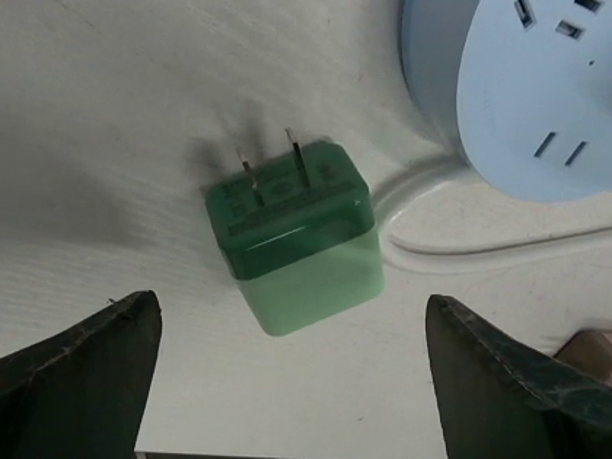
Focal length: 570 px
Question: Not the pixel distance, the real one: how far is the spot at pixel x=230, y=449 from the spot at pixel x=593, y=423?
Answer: 21.9 centimeters.

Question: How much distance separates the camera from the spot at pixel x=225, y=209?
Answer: 14.9 centimeters.

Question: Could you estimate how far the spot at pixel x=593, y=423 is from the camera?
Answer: 6.5 centimeters.

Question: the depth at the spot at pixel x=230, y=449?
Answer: 25.8 centimeters.

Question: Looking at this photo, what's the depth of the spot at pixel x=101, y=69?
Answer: 12.9 centimeters.

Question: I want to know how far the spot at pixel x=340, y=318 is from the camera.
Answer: 21.8 centimeters.

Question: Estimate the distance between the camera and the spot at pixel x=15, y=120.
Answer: 13.0 centimeters.

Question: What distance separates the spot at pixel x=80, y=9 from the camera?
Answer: 11.9 centimeters.

